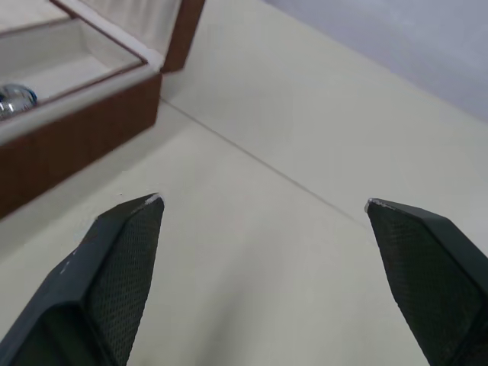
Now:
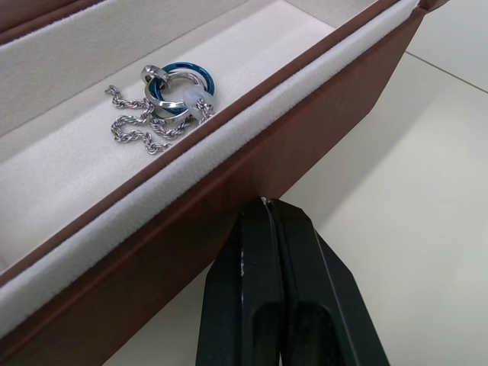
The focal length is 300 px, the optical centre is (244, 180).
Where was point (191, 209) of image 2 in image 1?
out of view
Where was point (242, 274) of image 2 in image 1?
on the gripper
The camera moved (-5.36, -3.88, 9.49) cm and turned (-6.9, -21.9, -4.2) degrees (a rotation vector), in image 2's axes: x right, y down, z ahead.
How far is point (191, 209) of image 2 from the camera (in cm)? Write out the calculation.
Same point in image 1: out of view, so can't triangulate
Depth ≈ 7.1 cm
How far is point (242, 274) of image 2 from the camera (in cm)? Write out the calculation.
Same point in image 1: it moves with the camera, so can't triangulate
Depth ≈ 6.0 cm
